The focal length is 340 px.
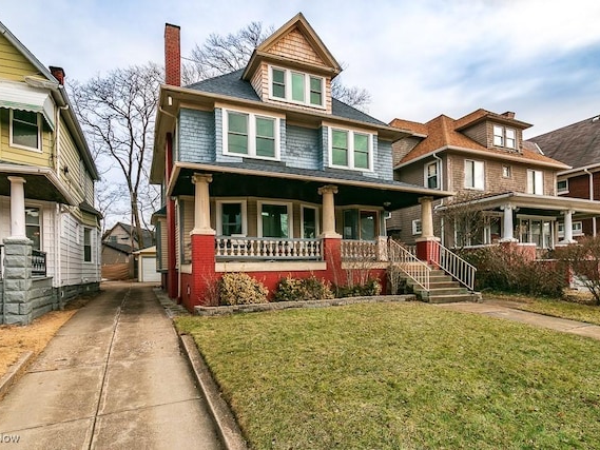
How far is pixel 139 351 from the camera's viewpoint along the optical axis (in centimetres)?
587

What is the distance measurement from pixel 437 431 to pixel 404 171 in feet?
61.0

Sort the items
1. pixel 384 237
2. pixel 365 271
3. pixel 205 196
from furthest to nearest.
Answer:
pixel 384 237, pixel 365 271, pixel 205 196

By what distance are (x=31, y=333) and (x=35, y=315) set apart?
7.00 ft

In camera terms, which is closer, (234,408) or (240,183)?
(234,408)

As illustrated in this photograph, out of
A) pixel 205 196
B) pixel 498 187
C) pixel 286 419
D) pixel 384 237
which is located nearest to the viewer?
pixel 286 419

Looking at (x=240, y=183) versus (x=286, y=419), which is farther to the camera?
(x=240, y=183)

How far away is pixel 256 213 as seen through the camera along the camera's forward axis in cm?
1248

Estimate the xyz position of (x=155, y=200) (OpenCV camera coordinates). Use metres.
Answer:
(-16.10, -2.72, 37.70)

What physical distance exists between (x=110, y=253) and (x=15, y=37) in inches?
1498

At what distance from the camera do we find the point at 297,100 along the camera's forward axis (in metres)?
12.7

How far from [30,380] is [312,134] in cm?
1086

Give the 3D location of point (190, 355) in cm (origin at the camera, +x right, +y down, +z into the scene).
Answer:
(-173, 205, 533)

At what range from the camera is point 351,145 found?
43.1ft

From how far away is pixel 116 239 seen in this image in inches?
2201

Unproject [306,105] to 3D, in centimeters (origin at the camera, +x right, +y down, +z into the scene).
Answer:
(23, -449, 1277)

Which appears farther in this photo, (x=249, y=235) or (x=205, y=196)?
(x=249, y=235)

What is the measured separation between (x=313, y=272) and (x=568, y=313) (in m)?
6.66

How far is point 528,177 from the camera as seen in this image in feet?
64.7

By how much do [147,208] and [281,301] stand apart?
3413cm

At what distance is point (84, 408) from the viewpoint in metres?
3.80

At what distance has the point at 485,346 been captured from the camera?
520cm

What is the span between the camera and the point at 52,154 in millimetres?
10711
